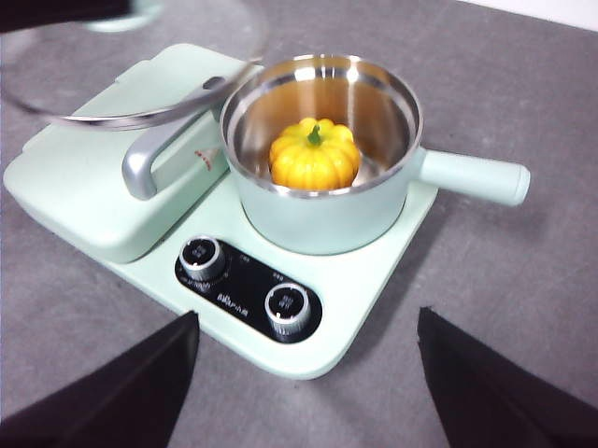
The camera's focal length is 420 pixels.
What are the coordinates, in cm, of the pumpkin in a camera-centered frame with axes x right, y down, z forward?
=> (0.7, -5.7, 35.3)
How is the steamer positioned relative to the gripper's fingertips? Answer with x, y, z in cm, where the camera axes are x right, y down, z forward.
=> (1.2, -3.2, 18.5)
